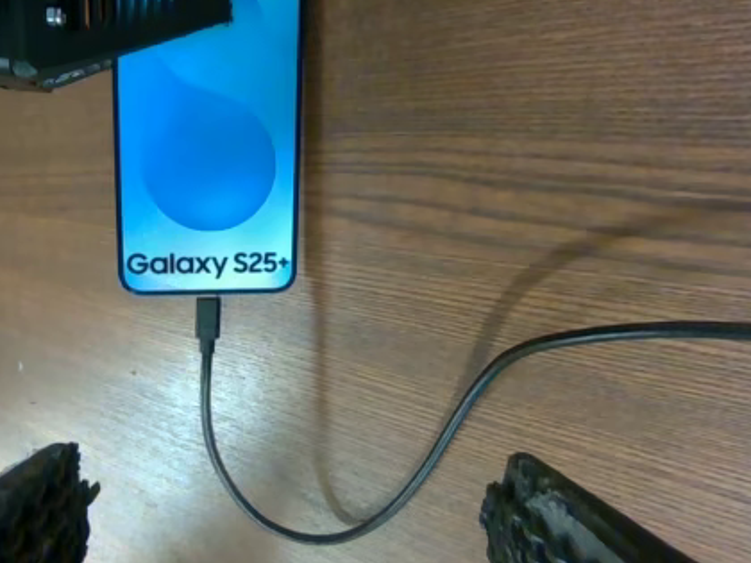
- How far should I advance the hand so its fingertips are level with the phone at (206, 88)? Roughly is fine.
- Approximately 17 centimetres.
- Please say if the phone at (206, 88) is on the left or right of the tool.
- Left.
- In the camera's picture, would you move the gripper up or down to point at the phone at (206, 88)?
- Up.
